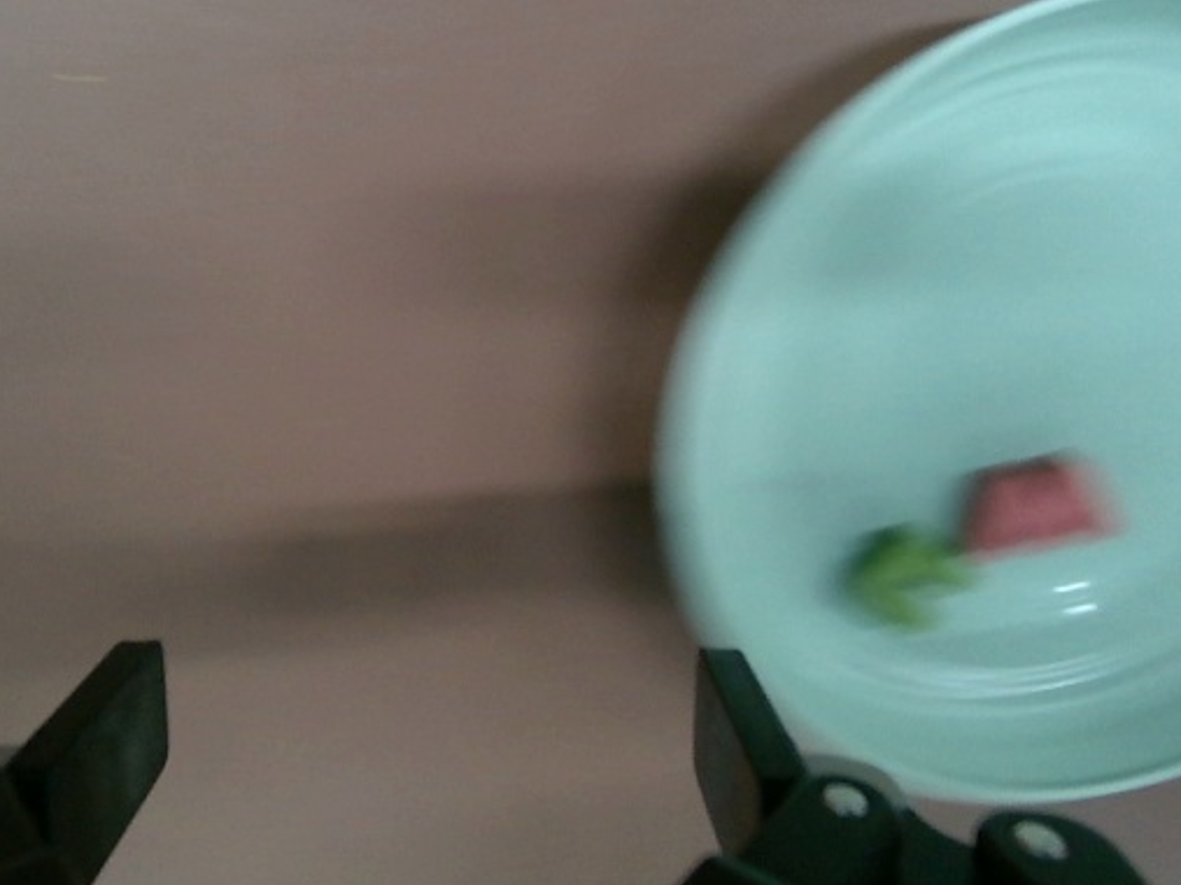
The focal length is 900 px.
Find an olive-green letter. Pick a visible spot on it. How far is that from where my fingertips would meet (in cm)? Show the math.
Where the fingertips would meet: at (438, 667), depth ≈ 16.4 cm
Olive-green letter: at (904, 571), depth ≈ 23.1 cm
Ahead = object depth - fingertip depth = 23.1 - 16.4 = 6.7 cm
Right of the fingertips ≈ 11.6 cm
Down from the fingertips ≈ 0.0 cm
Straight-line distance = √(ahead² + right² + down²) = √(6.7² + 11.6² + 0.0²) = 13.4 cm
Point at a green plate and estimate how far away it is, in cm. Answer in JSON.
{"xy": [1051, 266], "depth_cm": 21.5}
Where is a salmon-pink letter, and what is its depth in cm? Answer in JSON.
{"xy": [1033, 501], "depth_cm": 22.9}
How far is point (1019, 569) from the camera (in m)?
0.237
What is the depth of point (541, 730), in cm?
25.1
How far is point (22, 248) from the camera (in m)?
0.209
